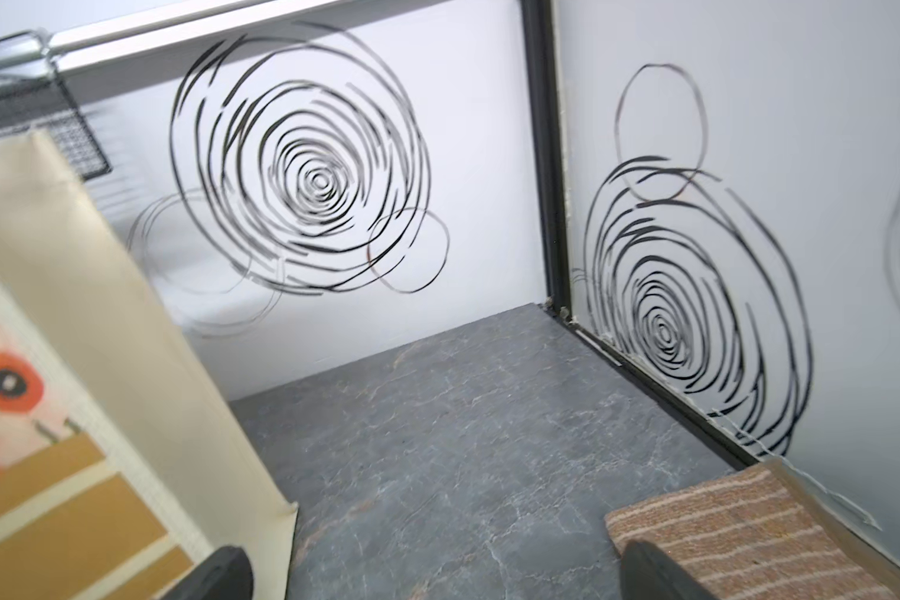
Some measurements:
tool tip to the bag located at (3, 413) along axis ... 7.7 centimetres
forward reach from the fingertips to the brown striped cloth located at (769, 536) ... 10.1 centimetres
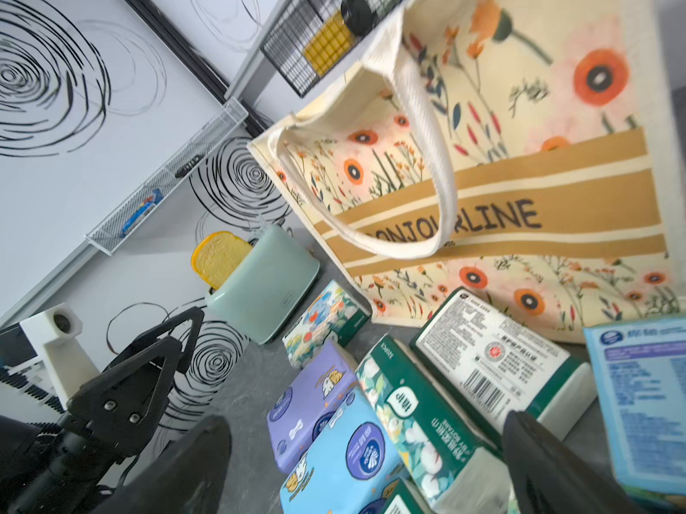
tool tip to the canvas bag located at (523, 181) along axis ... 15.9 centimetres
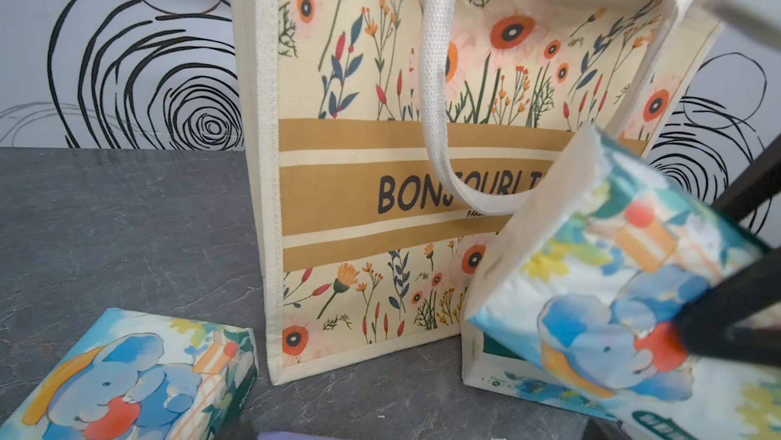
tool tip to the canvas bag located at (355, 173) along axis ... 16.8 centimetres
